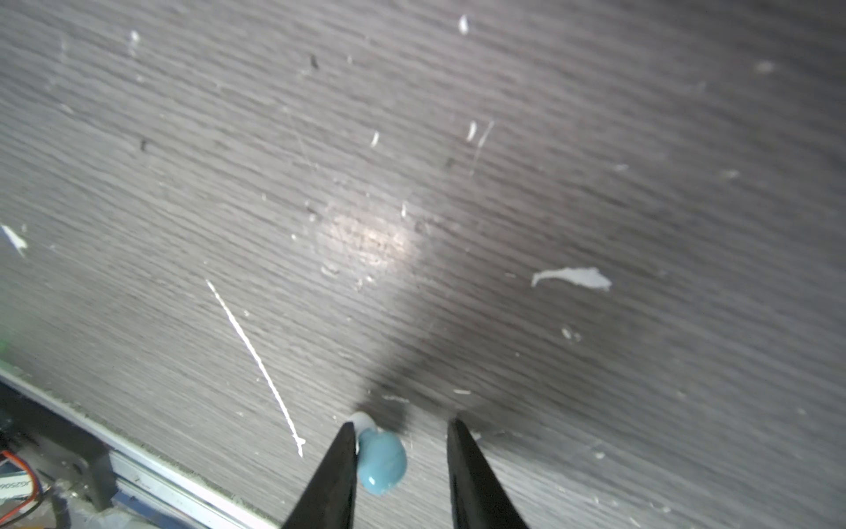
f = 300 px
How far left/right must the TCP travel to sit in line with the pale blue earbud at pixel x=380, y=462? Left: 0.8 cm
